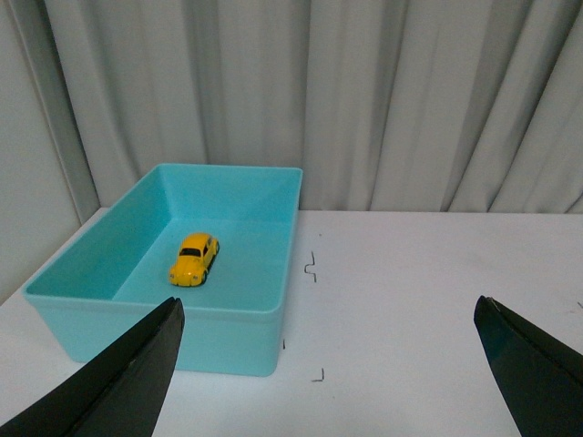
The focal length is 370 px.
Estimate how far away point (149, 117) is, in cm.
57.1
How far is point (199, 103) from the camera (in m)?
0.554
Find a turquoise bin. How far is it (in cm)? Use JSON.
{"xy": [263, 320], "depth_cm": 31.4}
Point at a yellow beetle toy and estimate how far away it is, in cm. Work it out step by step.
Position in the image: (194, 259)
Edge pixels: (182, 286), (203, 234)
Apparent size = √((203 − 182)² + (286 − 234)²) = 56 px
Physical size ≈ 7.8 cm
Depth = focal length × physical size / apparent size = 370 × 7.8 / 56 = 51.5 cm
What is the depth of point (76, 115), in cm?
56.2
